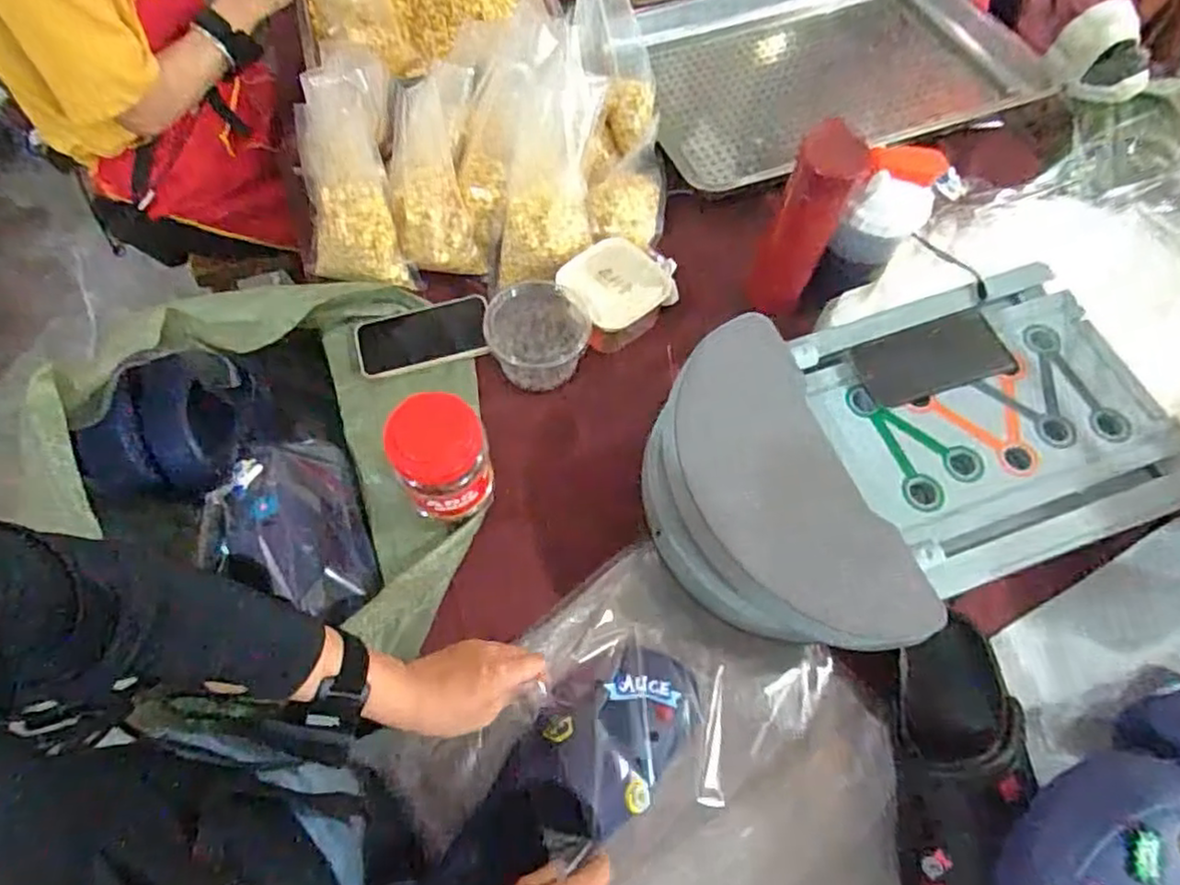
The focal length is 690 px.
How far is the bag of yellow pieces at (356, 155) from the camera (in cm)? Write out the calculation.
Endpoints: (337, 51), (372, 282)
Real span ≈ 26.8 cm
Span in pixels = √((372 − 337)² + (282 − 51)²) = 234 px
Depth = focal length × real span / span in pixels = 690 × 26.8 / 234 = 79.0 cm
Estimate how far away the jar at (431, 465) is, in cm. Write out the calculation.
Endpoints: (439, 391), (439, 521)
Real span ≈ 12.8 cm
Span in pixels = 521 − 391 = 130 px
Depth = focal length × real span / span in pixels = 690 × 12.8 / 130 = 67.9 cm
